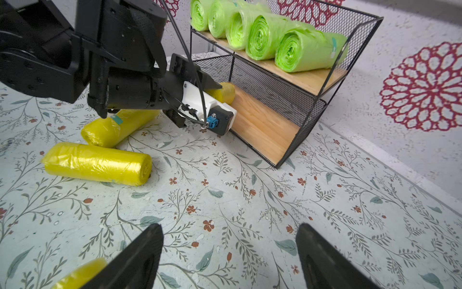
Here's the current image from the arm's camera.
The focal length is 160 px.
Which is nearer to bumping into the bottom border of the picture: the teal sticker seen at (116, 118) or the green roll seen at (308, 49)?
the teal sticker

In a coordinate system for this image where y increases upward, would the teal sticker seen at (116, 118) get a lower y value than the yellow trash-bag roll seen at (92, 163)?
no

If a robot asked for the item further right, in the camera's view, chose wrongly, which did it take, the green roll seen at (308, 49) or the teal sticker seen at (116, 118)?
the teal sticker

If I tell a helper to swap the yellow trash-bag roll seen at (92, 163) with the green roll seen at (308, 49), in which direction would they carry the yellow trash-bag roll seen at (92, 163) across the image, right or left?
right

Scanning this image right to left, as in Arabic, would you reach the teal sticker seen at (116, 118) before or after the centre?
after

